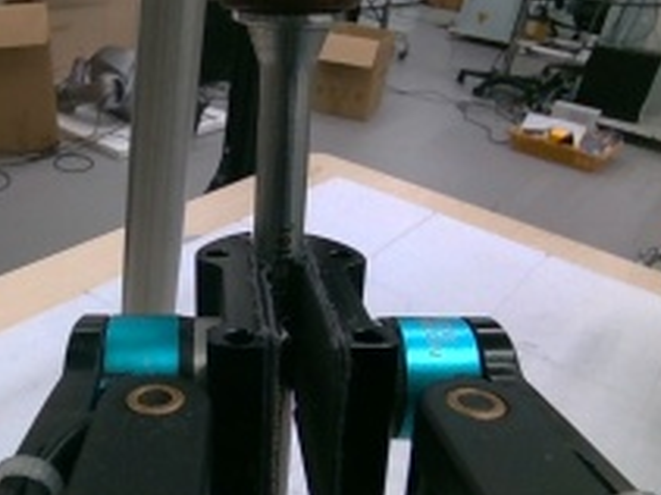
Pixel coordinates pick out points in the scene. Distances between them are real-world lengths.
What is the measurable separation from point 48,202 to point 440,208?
62.87 inches

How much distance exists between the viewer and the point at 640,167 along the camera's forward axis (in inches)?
135.49

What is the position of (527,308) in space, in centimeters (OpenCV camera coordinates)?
(17.0, 5.5, 64.2)

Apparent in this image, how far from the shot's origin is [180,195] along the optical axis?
19.7cm

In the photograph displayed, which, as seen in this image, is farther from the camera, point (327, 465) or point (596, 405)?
point (596, 405)

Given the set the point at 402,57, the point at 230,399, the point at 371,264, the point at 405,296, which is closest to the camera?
the point at 230,399

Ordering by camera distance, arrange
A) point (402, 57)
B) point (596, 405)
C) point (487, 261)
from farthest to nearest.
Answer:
point (402, 57)
point (487, 261)
point (596, 405)

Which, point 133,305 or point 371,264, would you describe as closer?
point 133,305

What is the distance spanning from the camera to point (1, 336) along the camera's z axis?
0.457 meters

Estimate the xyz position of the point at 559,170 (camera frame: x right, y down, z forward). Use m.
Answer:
(0.972, -0.333, 3.191)

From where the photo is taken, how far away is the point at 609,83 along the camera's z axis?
3.862 m

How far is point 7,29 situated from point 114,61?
638mm

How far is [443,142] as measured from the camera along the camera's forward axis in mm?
3311

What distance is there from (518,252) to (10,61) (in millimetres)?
2021

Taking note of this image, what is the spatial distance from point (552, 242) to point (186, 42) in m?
0.692

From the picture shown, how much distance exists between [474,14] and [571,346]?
16.742ft

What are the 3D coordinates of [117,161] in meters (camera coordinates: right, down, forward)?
(-0.793, -0.323, 2.450)

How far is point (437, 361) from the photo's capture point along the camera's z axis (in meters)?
0.081

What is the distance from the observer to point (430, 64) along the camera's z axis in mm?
4823

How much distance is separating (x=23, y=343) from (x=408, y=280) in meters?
0.348

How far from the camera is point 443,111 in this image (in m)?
3.794

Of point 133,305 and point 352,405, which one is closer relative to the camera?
point 352,405

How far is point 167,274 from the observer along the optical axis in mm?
208
